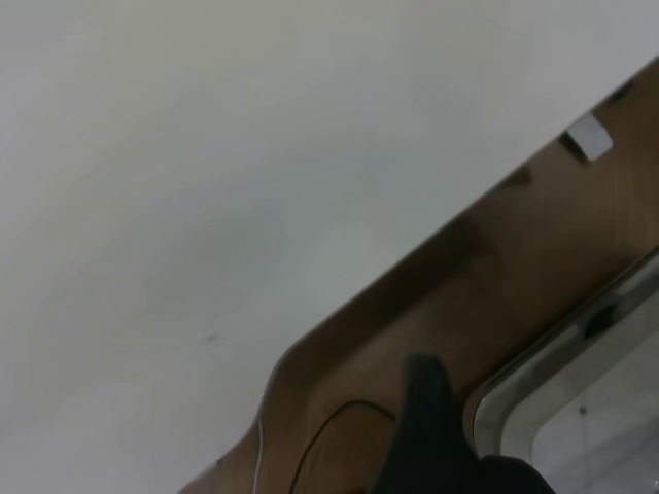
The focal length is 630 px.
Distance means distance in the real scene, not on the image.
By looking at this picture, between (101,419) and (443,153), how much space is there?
24.0 centimetres

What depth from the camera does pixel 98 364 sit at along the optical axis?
34.2 cm

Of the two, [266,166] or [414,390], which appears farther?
[266,166]

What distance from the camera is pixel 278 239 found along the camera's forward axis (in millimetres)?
360

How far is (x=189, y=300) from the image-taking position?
351 mm

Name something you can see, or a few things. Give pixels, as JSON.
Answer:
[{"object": "small pale tag", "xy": [590, 136]}]

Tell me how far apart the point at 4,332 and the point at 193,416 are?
0.115 meters

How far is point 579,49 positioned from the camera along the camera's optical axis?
1.280 feet

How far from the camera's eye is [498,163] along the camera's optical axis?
0.370m

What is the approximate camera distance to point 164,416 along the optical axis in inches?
13.14

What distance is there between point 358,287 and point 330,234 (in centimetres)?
3.5

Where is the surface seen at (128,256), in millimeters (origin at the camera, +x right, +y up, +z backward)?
(-118, -1, -359)

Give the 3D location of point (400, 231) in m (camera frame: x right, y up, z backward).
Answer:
(0.036, 0.014, -0.359)

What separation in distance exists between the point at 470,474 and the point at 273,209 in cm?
29.0

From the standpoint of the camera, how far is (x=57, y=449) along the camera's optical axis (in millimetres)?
331

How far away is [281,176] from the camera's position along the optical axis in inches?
14.59
